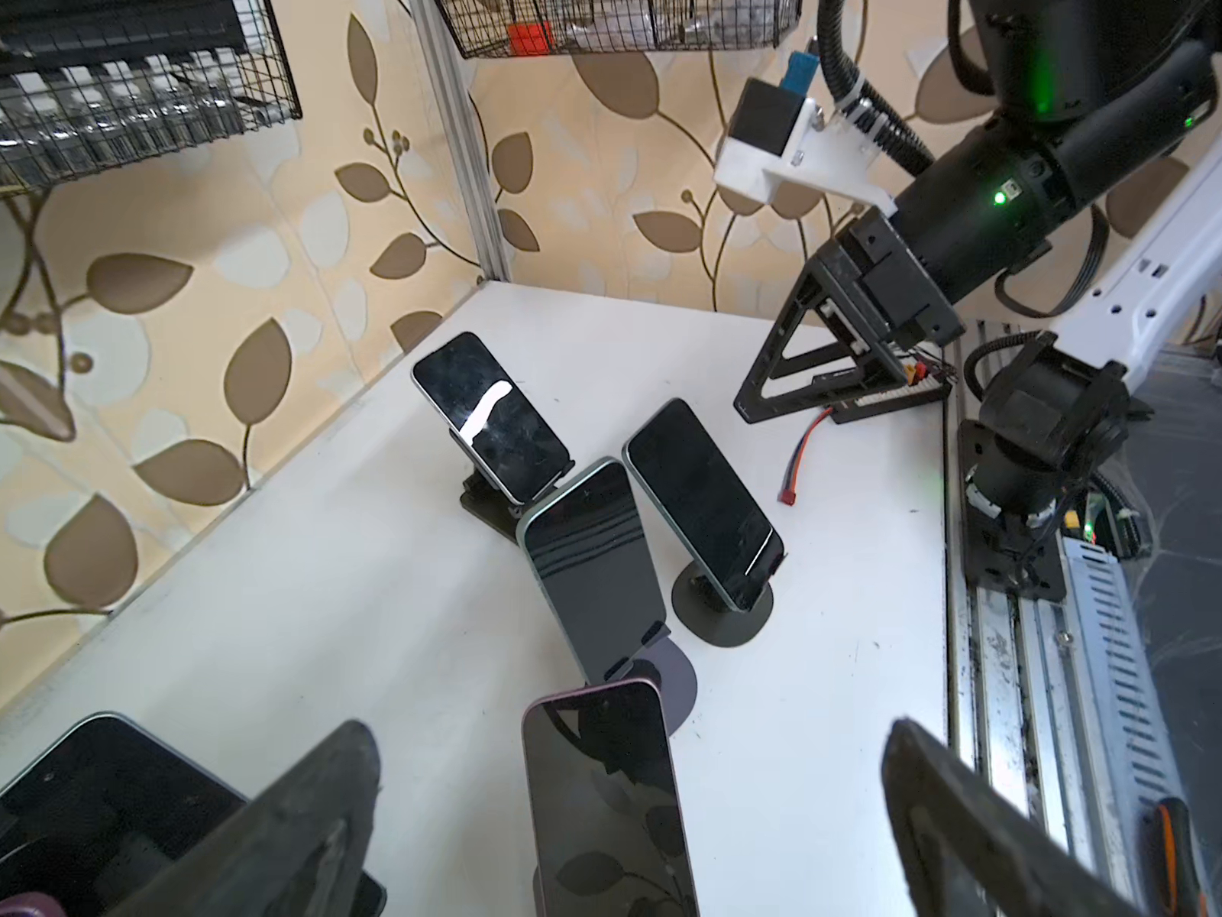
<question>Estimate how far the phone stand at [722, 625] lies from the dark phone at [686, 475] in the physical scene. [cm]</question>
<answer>13.4 centimetres</answer>
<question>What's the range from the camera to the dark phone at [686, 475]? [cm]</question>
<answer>36.6 centimetres</answer>
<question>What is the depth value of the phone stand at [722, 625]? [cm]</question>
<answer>42.1 centimetres</answer>
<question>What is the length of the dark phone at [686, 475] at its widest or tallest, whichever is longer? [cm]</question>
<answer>14.5 centimetres</answer>
